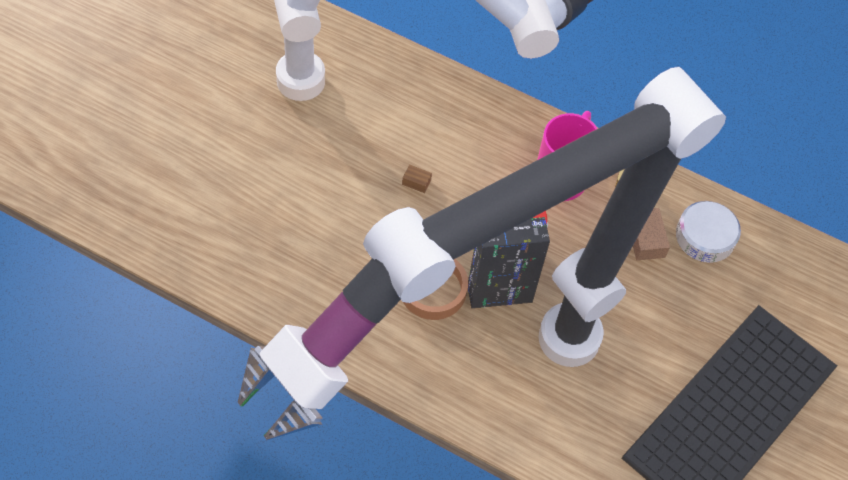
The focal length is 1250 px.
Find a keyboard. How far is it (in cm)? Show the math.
Location: (733, 405)
Opposite edges: (692, 378), (768, 447)
Size in pixels = sqrt((768 - 692)^2 + (447 - 378)^2) = 103 px
Real size: about 12.9 cm
Depth = focal length * real size / size in pixels = 1250 * 12.9 / 103 = 156.6 cm
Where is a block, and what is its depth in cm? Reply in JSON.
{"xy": [417, 178], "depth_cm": 176.5}
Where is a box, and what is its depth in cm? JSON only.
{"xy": [652, 239], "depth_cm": 172.3}
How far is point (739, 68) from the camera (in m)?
3.13
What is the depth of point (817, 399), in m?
1.65
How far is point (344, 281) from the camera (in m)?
1.70
